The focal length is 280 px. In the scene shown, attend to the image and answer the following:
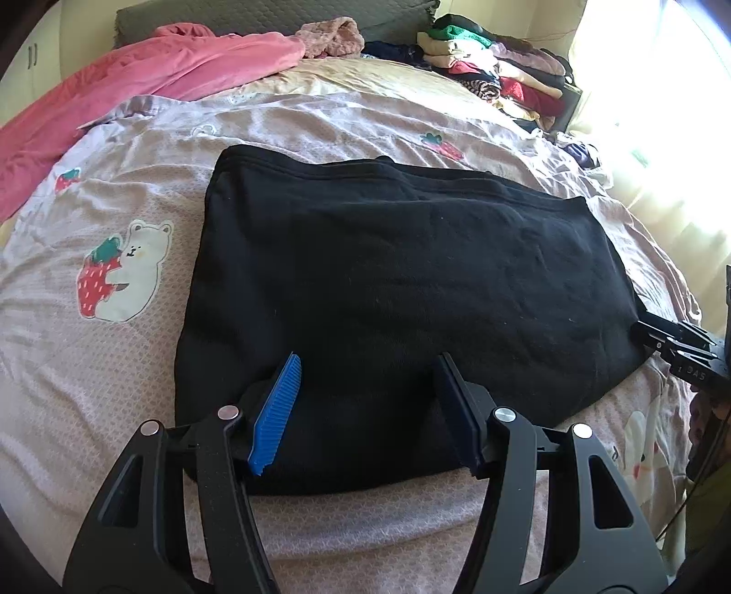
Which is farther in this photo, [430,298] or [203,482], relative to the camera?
[430,298]

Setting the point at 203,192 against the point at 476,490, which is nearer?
the point at 476,490

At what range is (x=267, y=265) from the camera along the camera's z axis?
0.457 ft

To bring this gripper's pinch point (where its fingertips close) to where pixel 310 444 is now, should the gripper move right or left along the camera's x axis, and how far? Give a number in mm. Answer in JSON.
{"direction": "left", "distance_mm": 20}

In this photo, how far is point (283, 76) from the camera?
622 millimetres

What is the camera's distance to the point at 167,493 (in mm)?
43

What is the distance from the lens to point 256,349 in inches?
4.32

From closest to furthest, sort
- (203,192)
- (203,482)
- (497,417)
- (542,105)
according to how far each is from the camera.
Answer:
1. (203,482)
2. (497,417)
3. (203,192)
4. (542,105)

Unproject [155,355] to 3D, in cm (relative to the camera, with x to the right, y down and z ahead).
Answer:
(-11.4, 3.5, 11.9)

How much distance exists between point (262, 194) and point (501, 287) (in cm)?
16.6

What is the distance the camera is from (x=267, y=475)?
0.085m

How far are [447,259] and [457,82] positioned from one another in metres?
1.585

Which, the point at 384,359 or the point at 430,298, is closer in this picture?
the point at 384,359

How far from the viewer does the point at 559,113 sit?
47.36 inches

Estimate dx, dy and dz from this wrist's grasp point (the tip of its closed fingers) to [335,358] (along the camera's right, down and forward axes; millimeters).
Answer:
(-12, -7, -16)

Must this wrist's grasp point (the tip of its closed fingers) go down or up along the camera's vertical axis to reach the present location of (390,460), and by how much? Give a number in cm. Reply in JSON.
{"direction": "down", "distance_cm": 3.2}

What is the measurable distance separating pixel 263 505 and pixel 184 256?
157mm

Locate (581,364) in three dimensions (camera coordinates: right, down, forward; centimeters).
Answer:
(13.3, 4.5, 13.1)

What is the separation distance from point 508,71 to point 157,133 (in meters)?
1.732

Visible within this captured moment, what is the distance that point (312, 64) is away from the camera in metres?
0.843

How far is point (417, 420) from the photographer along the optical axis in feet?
0.345

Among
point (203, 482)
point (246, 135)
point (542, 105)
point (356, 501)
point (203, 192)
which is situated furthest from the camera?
point (542, 105)

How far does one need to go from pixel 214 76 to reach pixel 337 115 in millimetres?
474

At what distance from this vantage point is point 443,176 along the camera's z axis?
0.241 metres

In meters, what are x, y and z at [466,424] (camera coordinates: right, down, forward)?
(0.030, 0.039, 0.073)

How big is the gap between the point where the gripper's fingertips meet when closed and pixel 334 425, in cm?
3.7

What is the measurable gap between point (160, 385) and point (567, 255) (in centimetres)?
30.7
